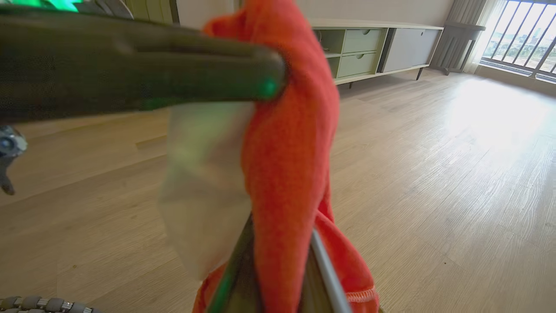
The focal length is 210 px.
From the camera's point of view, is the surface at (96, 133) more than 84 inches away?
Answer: No.
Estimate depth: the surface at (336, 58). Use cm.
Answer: It's about 141.5 centimeters away.
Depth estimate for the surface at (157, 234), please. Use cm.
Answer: Maybe 66.4 centimeters.
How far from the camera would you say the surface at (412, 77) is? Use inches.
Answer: 91.8 inches.
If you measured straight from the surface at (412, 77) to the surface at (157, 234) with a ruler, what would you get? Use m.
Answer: Best guess: 2.733 meters.
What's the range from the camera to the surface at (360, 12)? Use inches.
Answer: Looks like 70.2 inches.
